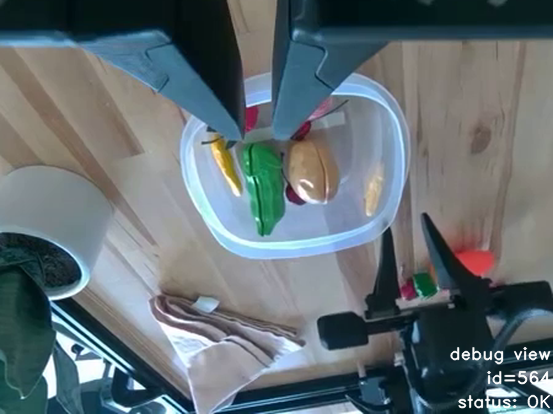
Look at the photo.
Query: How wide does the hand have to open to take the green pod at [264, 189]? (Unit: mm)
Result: 35 millimetres.
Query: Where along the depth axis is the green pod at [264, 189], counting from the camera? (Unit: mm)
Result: 371 millimetres.
